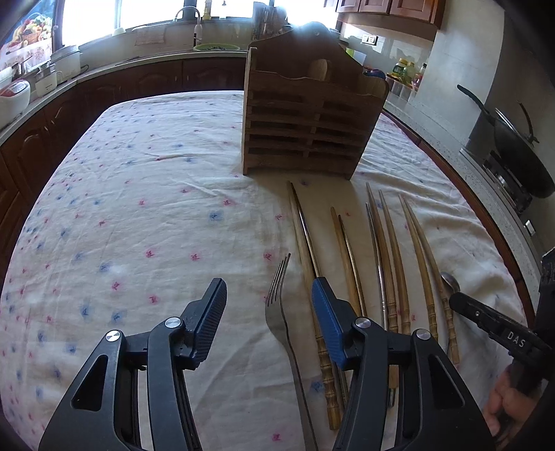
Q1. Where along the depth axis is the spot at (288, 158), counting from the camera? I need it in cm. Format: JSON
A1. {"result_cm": 22.8}

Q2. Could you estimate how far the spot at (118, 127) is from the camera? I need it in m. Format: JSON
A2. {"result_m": 0.293}

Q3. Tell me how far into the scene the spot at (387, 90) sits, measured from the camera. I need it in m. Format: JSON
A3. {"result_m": 0.165}

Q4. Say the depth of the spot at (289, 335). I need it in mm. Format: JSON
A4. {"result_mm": 132}

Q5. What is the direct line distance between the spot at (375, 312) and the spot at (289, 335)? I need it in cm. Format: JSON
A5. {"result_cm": 7.5}

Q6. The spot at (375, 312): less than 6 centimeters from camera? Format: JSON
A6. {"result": false}

